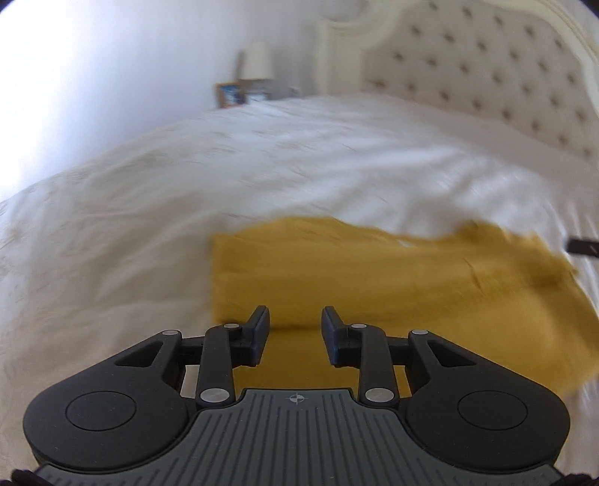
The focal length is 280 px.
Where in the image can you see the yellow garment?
(374, 284)

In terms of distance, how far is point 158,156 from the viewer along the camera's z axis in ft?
1.53

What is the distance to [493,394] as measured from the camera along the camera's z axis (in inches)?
2.02

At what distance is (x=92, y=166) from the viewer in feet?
1.40

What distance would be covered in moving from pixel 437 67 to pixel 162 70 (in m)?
1.34

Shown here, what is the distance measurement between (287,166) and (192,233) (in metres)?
0.21

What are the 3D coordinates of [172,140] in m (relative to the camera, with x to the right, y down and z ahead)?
(-0.265, -0.231, 0.522)

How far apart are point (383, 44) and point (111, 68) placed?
4.225 ft

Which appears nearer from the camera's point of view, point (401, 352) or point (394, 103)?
point (401, 352)

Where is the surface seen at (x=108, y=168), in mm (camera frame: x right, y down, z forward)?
(-357, -153, 423)

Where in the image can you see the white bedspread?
[225, 194]

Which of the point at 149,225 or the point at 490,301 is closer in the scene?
the point at 490,301

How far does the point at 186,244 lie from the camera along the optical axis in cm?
27.5

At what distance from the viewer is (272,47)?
4.559 ft

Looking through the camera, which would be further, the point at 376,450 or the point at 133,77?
the point at 133,77

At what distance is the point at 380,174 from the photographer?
16.86 inches

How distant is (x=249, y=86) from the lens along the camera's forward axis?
1.49 metres

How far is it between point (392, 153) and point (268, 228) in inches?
13.65

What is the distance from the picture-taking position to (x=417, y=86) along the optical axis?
107.0 centimetres
